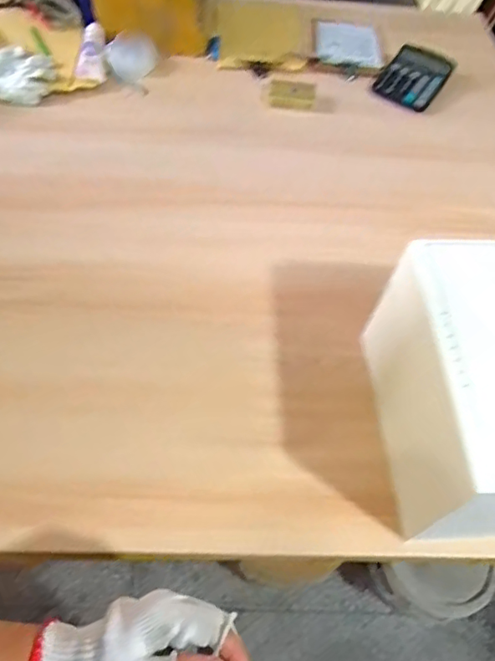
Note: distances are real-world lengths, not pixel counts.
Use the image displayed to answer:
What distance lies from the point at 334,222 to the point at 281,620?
37.68 inches

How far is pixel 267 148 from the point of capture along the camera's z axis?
0.89 metres

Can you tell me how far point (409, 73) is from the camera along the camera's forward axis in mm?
1009

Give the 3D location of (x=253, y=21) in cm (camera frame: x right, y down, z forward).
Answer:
(1.3, -62.9, 105.1)

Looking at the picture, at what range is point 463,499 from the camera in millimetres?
411

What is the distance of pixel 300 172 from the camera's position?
85.8 cm

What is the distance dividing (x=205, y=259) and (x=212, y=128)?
0.957ft

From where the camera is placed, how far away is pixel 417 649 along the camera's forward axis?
121.3 cm

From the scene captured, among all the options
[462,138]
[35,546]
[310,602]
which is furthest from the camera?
[310,602]

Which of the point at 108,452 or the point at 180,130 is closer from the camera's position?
the point at 108,452

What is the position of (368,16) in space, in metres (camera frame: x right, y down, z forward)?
(0.261, -0.679, 1.117)

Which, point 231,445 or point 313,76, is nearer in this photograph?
point 231,445

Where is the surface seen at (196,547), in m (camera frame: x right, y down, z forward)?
(-0.054, 0.228, 0.543)

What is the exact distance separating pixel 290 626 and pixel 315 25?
52.90 inches

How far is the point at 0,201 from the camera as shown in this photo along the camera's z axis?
803 mm

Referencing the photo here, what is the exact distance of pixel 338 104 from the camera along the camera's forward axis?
967 mm

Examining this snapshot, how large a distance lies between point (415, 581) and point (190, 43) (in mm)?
1219

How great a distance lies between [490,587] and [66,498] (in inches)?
36.27

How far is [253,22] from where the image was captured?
1.05m

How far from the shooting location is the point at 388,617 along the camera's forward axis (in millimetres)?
1243

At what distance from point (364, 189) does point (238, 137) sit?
0.793ft

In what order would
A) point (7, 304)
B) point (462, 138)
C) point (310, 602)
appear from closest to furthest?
1. point (7, 304)
2. point (462, 138)
3. point (310, 602)

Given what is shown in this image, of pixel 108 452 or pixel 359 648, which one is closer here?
pixel 108 452
